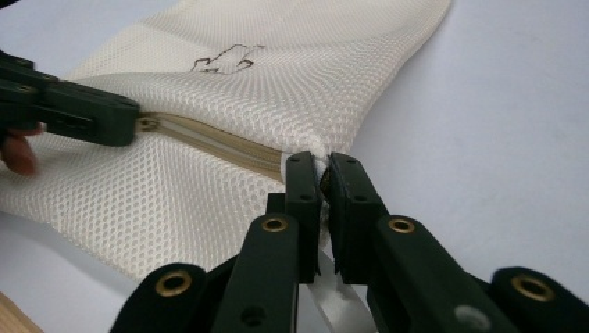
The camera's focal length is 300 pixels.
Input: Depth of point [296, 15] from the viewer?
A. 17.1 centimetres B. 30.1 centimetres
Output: B
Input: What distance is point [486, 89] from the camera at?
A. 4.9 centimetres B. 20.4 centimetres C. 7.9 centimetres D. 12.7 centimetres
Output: B
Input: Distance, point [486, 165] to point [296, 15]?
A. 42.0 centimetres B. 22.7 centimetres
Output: B
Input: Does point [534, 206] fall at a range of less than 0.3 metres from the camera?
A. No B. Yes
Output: B
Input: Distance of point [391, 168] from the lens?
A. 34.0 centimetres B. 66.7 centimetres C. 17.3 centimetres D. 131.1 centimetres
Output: C
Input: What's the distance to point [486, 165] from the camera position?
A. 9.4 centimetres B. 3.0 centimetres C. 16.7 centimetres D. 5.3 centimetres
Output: C
